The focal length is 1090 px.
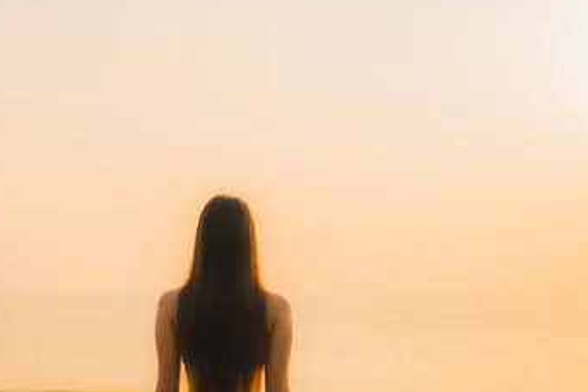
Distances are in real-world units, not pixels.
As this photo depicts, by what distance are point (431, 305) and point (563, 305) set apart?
8683 millimetres

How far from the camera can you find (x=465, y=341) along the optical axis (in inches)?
1681

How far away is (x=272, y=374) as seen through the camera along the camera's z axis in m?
4.84

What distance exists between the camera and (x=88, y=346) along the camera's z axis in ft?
130

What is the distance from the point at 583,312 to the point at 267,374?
207 ft

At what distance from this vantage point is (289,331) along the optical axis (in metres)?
4.85

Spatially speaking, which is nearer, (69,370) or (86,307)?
(69,370)

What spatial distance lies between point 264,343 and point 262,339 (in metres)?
0.02

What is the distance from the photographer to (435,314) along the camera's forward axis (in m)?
59.3

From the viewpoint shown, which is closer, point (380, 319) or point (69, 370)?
point (69, 370)

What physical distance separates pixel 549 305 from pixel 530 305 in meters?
2.01

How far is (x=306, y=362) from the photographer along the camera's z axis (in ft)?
119

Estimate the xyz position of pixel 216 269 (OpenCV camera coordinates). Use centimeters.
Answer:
(-33, 32, 467)

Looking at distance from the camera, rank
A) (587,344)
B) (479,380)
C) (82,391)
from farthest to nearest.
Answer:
(587,344) → (479,380) → (82,391)

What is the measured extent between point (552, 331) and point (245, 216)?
46.0 meters

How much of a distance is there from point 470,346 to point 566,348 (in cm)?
353

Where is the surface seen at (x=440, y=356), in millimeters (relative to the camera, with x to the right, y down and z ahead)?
(4943, 5444, 36954)

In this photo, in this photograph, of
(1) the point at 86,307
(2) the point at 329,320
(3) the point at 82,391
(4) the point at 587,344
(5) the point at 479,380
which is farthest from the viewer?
(1) the point at 86,307

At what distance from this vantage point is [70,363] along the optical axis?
3337cm

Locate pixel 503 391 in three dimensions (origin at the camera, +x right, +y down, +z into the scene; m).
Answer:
(5.21, 4.86, 27.22)

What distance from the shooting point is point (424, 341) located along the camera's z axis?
42.7 m

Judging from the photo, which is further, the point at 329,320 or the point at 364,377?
the point at 329,320

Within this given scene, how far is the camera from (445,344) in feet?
135
